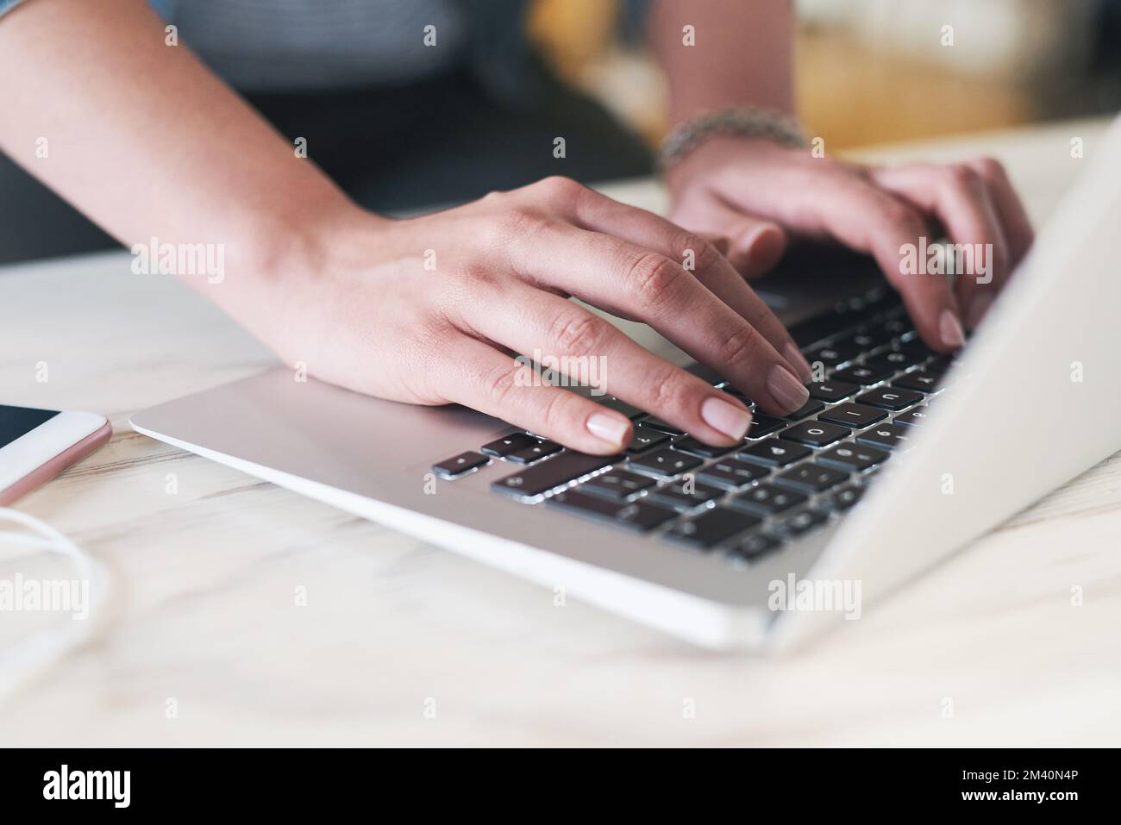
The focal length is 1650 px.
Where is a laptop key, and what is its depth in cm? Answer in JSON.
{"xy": [613, 510], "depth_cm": 51.8}
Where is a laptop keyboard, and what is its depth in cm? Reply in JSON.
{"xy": [760, 465], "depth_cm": 55.1}
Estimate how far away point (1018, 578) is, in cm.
51.8
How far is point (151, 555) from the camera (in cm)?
54.5
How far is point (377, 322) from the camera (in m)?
0.651
